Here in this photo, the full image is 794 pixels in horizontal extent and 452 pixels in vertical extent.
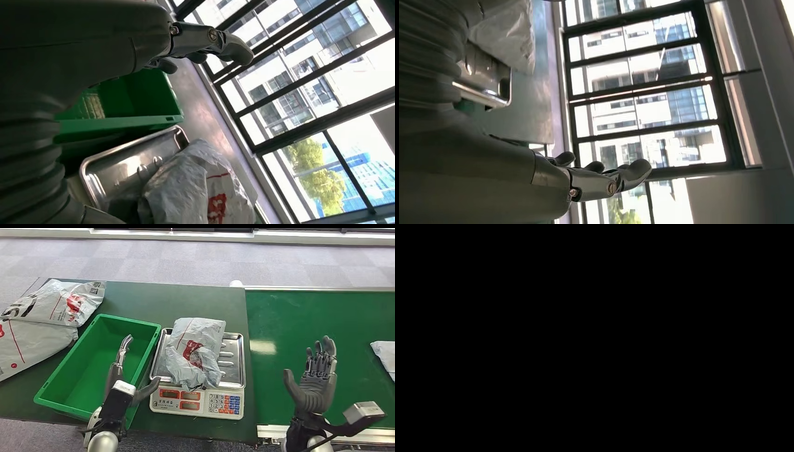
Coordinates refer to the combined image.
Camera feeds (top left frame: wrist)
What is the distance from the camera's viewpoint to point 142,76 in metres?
0.436

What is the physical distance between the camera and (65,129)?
20.3 centimetres

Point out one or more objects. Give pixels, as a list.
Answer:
- package (191, 186)
- tray (117, 161)
